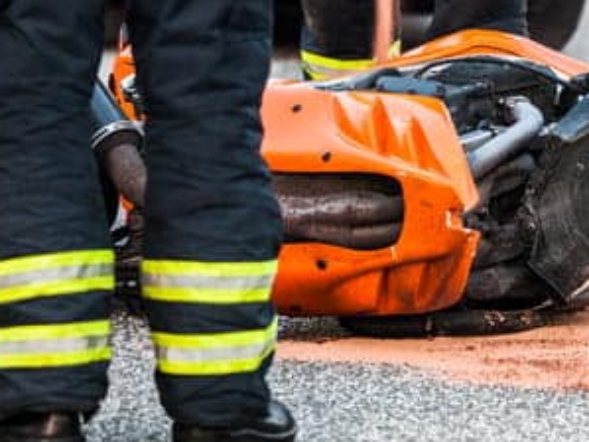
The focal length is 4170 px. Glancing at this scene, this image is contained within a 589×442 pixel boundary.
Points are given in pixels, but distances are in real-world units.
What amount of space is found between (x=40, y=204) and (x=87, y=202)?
0.11 metres

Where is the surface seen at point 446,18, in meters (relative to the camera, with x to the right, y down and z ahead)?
(0.36, -0.48, 9.87)

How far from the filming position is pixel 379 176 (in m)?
7.78

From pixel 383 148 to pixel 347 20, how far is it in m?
2.43

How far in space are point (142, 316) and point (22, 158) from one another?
7.76 feet

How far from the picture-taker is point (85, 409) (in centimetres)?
619

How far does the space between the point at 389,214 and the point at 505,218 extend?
0.54 meters

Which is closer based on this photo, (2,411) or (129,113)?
(2,411)

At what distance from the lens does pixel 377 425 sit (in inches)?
272

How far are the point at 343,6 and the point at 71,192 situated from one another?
13.5 ft

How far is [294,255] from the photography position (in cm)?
780

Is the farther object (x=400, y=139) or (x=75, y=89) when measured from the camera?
(x=400, y=139)

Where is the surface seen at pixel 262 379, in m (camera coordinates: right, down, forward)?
(-0.05, 0.24, 6.43)

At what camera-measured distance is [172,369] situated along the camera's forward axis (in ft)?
20.6

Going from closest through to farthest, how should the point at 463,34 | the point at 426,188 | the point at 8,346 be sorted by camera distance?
the point at 8,346, the point at 426,188, the point at 463,34

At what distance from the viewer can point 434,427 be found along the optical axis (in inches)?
271

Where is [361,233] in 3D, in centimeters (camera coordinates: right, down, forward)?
(12, 2, 777)

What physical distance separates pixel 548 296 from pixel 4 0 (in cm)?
250

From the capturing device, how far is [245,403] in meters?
6.35

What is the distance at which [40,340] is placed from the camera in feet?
19.9

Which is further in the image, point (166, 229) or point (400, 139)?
point (400, 139)

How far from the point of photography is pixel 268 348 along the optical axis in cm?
638

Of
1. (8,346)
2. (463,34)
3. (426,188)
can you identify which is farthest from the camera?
(463,34)
